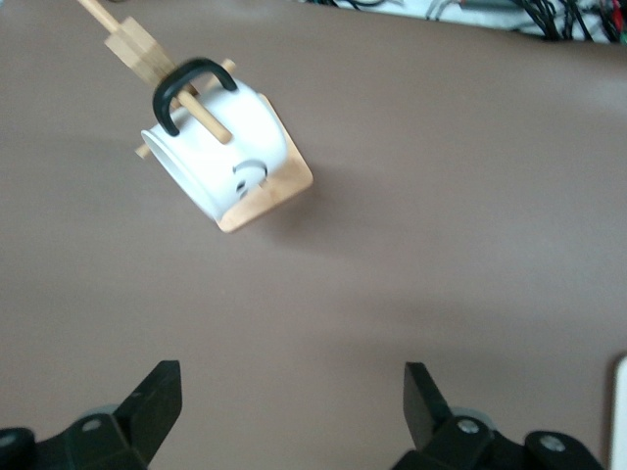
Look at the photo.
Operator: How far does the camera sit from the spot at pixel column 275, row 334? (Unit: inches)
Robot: 22.5 inches
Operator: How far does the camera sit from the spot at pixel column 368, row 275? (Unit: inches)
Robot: 22.4 inches
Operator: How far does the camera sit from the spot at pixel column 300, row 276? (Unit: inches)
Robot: 22.6 inches
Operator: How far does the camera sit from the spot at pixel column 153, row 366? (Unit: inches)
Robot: 22.6 inches
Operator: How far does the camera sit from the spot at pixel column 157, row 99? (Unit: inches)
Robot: 10.2 inches
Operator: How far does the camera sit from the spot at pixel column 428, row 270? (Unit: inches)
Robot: 22.3 inches
